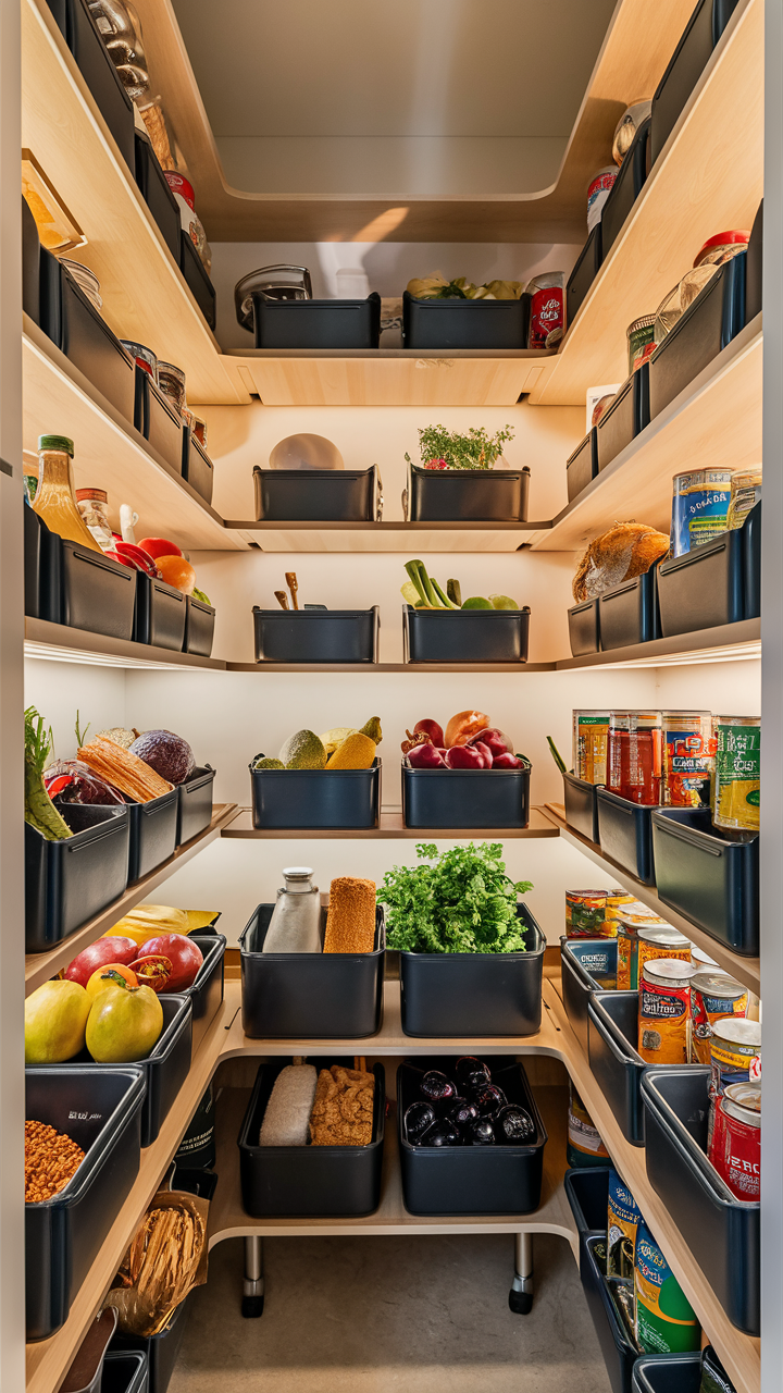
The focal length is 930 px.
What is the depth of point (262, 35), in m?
1.63
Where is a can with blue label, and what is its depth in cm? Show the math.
Position in the image: (698, 507)
Edges: (680, 555), (713, 470)
Size in the image = sqrt((713 - 680)^2 + (555 - 470)^2) = 91 px
Actual size ≈ 9.5 cm
Depth = focal length * actual size / size in the image = 930 * 9.5 / 91 = 97.1 cm
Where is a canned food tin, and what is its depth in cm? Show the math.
Position in the image: (738, 1139)
Edges: (736, 1084), (740, 1198)
Size in the image = sqrt((740 - 736)^2 + (1198 - 1084)^2) = 114 px
Actual size ≈ 10.4 cm
Depth = focal length * actual size / size in the image = 930 * 10.4 / 114 = 84.8 cm
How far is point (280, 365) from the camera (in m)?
1.61
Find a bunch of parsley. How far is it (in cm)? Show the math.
Position in the image: (455, 901)
Edges: (382, 903), (531, 888)
Size in the image = sqrt((531 - 382)^2 + (903 - 888)^2) = 150 px
Actual size ≈ 23.3 cm
Depth = focal length * actual size / size in the image = 930 * 23.3 / 150 = 144.5 cm
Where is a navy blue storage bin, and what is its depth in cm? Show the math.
Position in the image: (703, 1190)
Edges: (655, 1068), (753, 1332)
Size in the image = sqrt((753 - 655)^2 + (1332 - 1068)^2) = 282 px
Actual size ≈ 25.9 cm
Depth = focal length * actual size / size in the image = 930 * 25.9 / 282 = 85.4 cm
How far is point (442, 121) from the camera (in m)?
1.80
